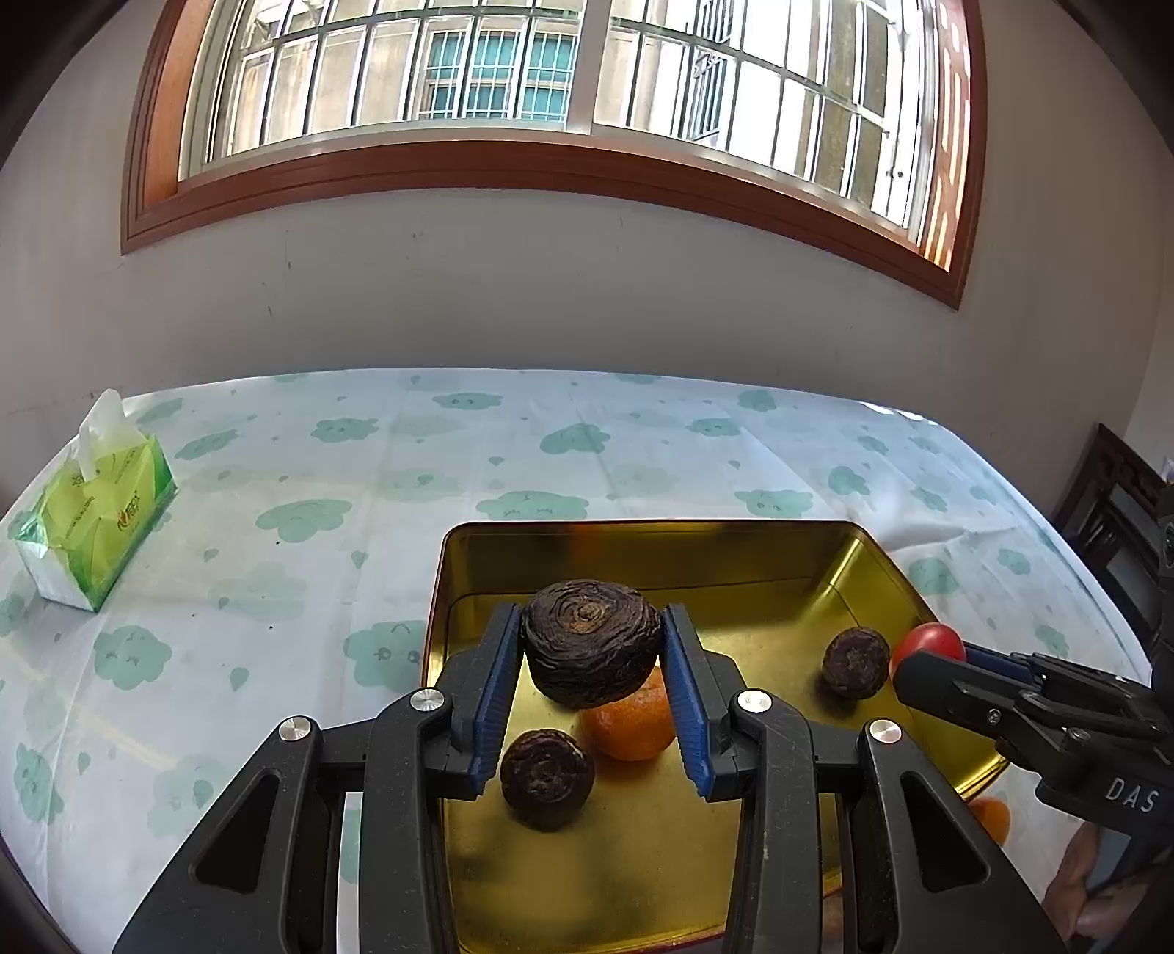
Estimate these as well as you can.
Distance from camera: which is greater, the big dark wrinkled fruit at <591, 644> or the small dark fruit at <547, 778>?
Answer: the small dark fruit
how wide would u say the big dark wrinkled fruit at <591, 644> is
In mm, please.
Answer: 35mm
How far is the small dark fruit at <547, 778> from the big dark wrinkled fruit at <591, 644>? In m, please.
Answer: 0.069m
